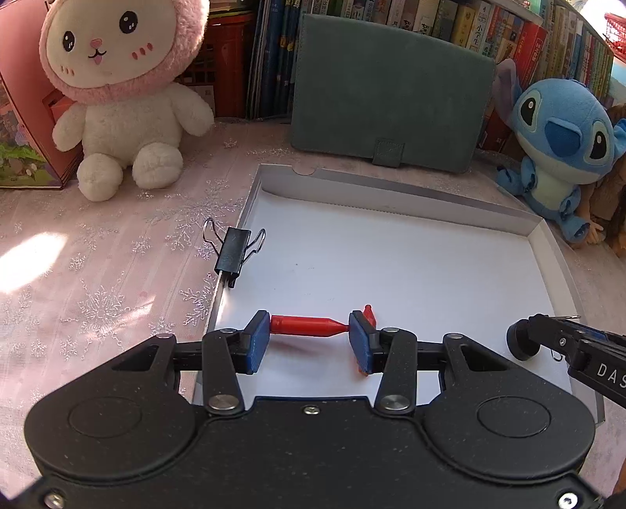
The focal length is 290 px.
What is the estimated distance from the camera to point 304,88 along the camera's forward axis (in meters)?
0.259

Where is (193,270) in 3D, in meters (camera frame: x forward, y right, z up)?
(0.197, -0.084, -0.017)

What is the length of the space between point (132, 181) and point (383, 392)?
286 mm

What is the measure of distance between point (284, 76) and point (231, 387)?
0.340 meters

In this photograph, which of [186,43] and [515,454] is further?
[186,43]

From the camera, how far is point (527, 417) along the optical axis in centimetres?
4.3

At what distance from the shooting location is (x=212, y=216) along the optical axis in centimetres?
23.0

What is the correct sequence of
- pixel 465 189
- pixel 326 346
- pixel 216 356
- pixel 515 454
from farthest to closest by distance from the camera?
pixel 465 189
pixel 326 346
pixel 216 356
pixel 515 454

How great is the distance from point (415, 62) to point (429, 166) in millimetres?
121

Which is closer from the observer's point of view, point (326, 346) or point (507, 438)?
point (507, 438)

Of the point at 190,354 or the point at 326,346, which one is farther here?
the point at 326,346

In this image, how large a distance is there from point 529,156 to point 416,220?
203 millimetres

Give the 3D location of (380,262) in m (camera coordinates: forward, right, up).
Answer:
(0.220, 0.053, -0.012)

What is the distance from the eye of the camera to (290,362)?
16.5 centimetres

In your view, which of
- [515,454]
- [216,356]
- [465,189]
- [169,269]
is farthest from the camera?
[465,189]

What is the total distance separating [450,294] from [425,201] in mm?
86

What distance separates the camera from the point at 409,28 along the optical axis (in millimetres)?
267

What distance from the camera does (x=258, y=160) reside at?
0.935ft

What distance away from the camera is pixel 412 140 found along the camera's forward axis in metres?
0.291

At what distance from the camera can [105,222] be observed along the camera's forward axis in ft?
0.693

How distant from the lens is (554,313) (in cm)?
20.6

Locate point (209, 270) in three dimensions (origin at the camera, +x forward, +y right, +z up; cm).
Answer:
(20.0, -7.3, -1.7)

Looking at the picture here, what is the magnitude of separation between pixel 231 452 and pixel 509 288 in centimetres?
26.2
